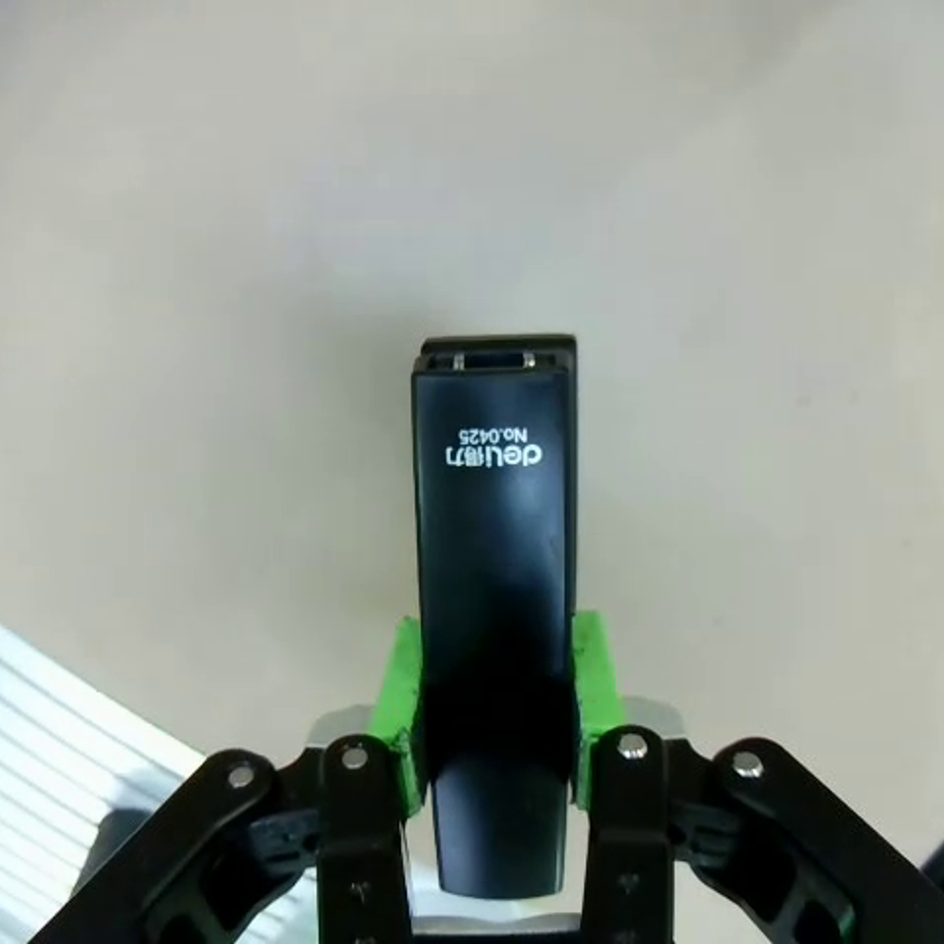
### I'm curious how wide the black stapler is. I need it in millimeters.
28mm

